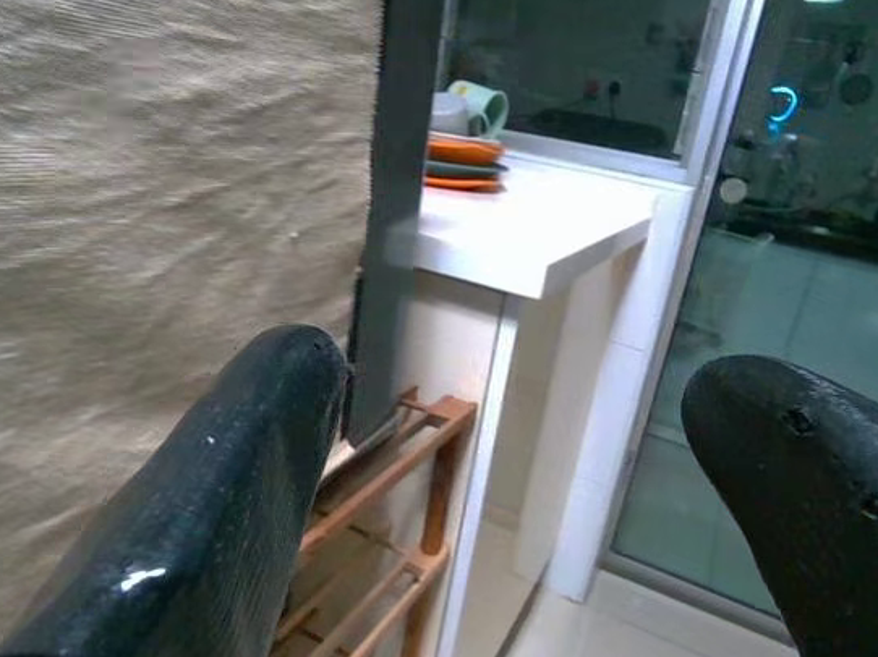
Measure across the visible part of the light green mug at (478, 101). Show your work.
Real span ≈ 6.6 cm
Opposite edges: (470, 128), (483, 86)
Span in the image = √((483 - 470)² + (128 - 86)²) = 44 px
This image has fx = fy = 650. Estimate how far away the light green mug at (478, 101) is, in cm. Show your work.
Depth = focal length × real span / span in the image = 650 × 6.6 / 44 = 97.5 cm
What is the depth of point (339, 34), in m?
0.342
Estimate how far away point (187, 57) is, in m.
0.261
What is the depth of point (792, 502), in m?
0.076
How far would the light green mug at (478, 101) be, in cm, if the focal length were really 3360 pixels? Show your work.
Depth = focal length × real span / span in the image = 3360 × 6.6 / 44 = 504.0 cm
